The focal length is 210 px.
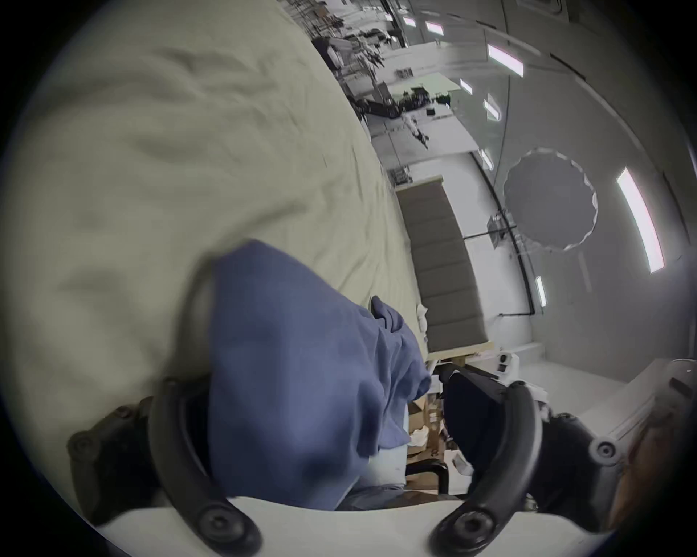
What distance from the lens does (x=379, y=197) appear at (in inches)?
23.71

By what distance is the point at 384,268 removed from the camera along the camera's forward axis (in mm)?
418

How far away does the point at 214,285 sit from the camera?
0.076 meters

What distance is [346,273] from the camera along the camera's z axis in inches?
8.85

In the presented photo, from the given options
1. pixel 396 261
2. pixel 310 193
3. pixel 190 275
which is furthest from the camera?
pixel 396 261

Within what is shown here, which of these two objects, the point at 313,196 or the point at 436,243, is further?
the point at 436,243

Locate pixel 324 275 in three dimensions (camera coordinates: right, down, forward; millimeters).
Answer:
(-21, -4, 178)

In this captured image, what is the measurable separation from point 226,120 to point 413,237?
1.269 m

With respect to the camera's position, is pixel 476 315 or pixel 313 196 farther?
pixel 476 315

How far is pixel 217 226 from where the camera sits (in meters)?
0.087

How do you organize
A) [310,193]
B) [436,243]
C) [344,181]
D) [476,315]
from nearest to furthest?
[310,193], [344,181], [476,315], [436,243]

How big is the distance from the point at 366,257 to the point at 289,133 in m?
0.203

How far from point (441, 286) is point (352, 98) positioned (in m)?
2.491

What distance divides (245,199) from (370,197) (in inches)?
15.63

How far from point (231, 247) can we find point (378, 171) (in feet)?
2.756

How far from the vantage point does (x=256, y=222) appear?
0.373ft

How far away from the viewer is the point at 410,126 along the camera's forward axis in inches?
79.82

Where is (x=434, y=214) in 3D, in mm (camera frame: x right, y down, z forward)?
(559, -426, 1223)

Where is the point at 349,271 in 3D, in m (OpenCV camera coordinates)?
(0.001, -0.009, 0.236)

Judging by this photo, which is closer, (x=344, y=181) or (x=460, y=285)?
(x=344, y=181)

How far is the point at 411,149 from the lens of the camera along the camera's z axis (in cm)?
264.1

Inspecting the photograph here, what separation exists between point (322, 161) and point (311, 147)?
2.6cm

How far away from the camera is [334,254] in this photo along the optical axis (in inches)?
8.14
